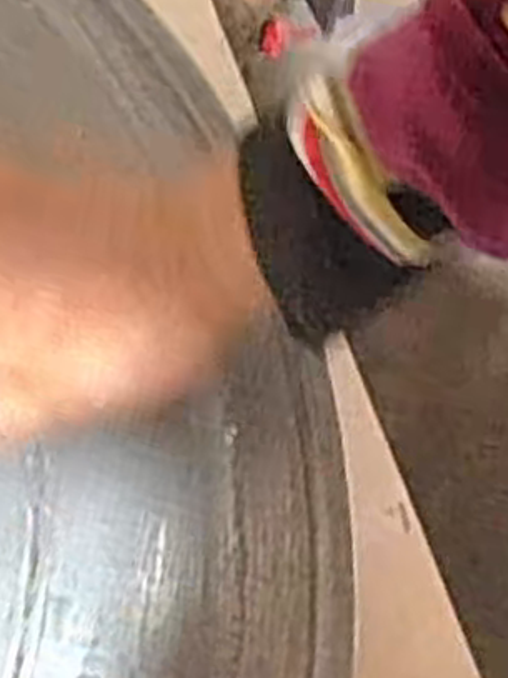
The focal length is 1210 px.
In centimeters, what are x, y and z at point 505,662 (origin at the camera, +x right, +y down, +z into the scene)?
(22.2, 28.4, 109.0)

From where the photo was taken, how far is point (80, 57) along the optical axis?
49.7 cm

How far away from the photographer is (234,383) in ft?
1.426

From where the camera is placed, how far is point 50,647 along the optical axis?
0.371 metres

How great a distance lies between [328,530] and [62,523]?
96mm

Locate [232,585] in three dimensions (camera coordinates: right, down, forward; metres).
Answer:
(-0.007, 0.081, 0.406)

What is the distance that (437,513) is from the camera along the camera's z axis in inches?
45.47

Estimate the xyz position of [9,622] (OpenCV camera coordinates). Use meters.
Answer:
(-0.074, 0.085, 0.370)

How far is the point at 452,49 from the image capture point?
32.2 centimetres

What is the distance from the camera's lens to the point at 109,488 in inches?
15.67

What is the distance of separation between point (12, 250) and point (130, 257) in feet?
0.138

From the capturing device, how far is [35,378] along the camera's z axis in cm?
37.0

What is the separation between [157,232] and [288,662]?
14.6 cm

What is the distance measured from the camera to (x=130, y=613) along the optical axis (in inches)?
15.08

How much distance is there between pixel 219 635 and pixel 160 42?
24.0 cm

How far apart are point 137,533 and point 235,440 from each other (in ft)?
0.179

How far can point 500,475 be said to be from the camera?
1.169m
